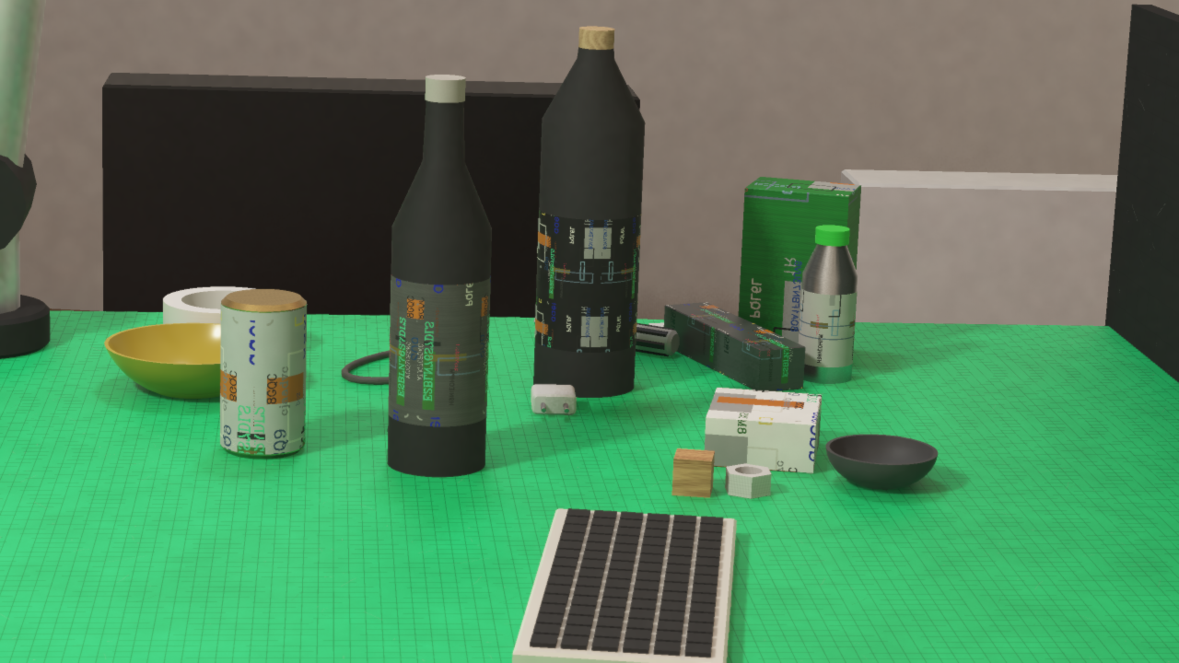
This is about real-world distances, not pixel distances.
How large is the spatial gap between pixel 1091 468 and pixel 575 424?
16.49 inches

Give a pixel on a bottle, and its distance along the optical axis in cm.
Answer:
(828,308), 233.3 cm

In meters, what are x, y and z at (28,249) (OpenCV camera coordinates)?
(-1.119, -0.164, 5.293)

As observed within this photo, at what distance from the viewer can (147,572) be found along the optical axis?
1779 mm

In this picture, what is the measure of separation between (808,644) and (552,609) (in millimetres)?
165

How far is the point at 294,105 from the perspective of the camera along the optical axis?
365.8cm

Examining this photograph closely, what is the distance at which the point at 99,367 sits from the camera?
230.9cm

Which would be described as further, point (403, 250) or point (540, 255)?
point (540, 255)

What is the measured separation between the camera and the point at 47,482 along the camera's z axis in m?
1.973

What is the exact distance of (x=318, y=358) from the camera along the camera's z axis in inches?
93.31

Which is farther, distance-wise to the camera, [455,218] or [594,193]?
[594,193]

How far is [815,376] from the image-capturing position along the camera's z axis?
2349 mm

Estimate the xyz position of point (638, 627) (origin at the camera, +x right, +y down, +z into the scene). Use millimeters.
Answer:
(31, 185, 1658)

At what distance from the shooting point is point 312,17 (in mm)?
5157

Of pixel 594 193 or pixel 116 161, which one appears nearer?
pixel 594 193

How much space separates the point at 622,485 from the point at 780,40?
3.194 metres

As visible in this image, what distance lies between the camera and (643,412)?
222.8 cm

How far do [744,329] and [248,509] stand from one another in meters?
0.608
